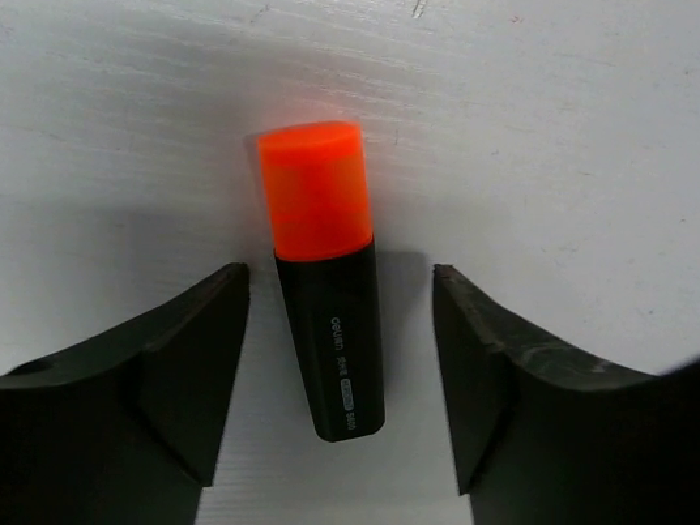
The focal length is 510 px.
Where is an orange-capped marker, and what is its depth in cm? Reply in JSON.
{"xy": [311, 163], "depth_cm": 12.5}
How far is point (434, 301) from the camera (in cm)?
14.0
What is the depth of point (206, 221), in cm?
14.2
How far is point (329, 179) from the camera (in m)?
0.128
